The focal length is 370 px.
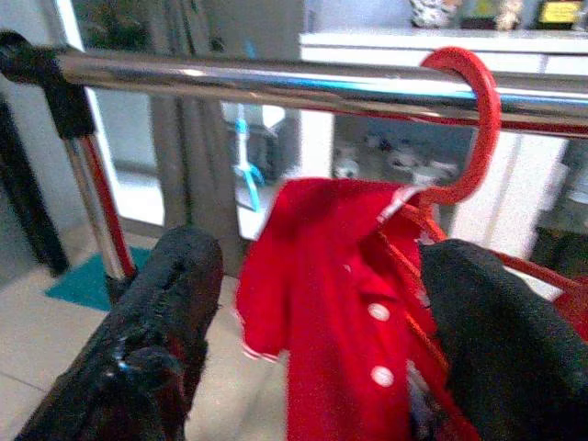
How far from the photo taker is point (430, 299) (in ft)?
0.324

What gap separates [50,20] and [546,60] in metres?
1.455

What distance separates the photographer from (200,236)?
94mm

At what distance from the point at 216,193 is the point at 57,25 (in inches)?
32.65

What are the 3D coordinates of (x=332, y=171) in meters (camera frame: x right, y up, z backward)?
(0.070, 0.087, -0.709)

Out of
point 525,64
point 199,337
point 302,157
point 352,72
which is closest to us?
point 199,337

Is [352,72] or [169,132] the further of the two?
[169,132]

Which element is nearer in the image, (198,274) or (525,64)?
(198,274)

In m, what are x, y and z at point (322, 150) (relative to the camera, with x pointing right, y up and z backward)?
(0.050, 0.121, -0.671)

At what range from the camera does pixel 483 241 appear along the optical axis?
2.166 ft

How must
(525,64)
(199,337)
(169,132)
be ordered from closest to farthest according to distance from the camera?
(199,337) → (525,64) → (169,132)

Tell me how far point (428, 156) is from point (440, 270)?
0.698 m

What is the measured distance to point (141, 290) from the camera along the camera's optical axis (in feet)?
0.224

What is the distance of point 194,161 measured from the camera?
105.8 cm

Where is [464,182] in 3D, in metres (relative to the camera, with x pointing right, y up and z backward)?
(0.063, 0.013, -0.137)

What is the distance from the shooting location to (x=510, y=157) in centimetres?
57.2

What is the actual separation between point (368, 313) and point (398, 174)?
584 mm

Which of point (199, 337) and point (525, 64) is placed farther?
point (525, 64)

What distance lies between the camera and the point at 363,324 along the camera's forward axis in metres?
0.229

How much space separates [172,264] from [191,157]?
3.392ft

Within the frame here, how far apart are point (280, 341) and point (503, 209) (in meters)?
0.465

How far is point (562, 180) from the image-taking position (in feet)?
2.102

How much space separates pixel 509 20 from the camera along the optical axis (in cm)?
67.6
